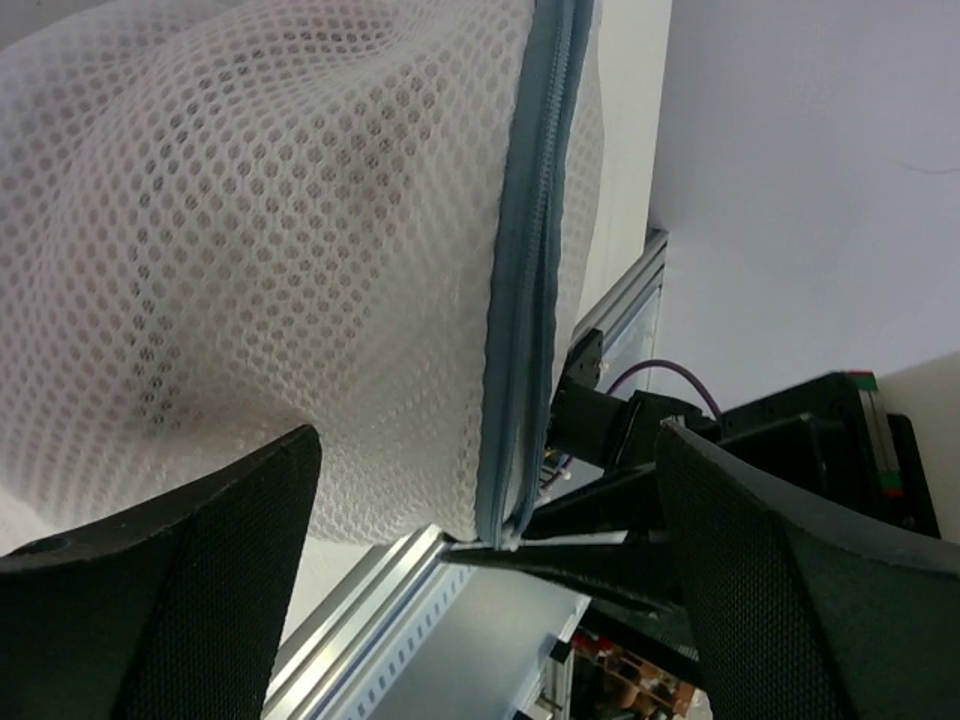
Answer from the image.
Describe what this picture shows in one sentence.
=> A white mesh bag with a blue-grey zipper is seen from between two dark gripper fingers, with another black robotic gripper and a metal-framed table edge nearby.
Looking at this frame, how far are the fingertips from the bag at (488, 450)? Report lengths in centimetres. Digits only.
=> 0.9
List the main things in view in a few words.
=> Mesh bag, zipper, black grippers, metal frame, purple cable
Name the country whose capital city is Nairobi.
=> Nairobi is the capital of Kenya.
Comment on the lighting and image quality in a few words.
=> Dim, uneven lighting; slightly soft and grainy
